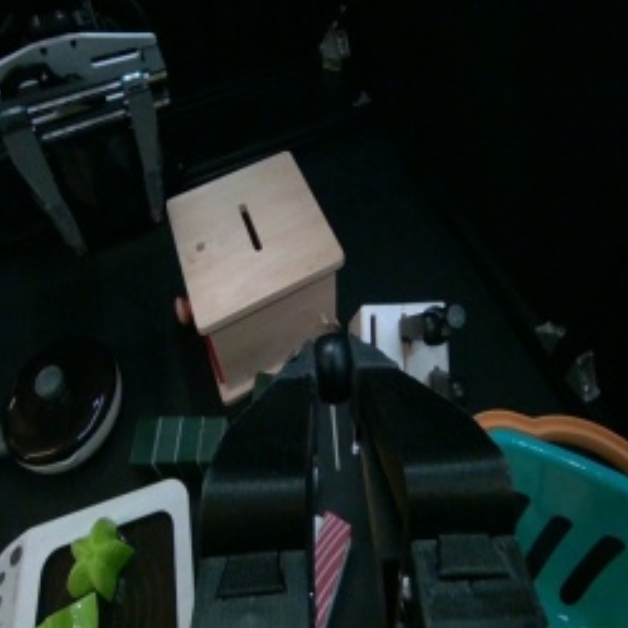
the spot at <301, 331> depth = 15.8 in
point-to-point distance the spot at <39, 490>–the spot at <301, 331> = 10.6 in
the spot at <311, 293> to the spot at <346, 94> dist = 16.0 in
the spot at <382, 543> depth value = 4.1 in
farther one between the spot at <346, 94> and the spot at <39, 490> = the spot at <346, 94>
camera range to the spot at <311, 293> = 14.8 in
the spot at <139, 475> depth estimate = 14.6 in
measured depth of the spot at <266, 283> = 13.9 in
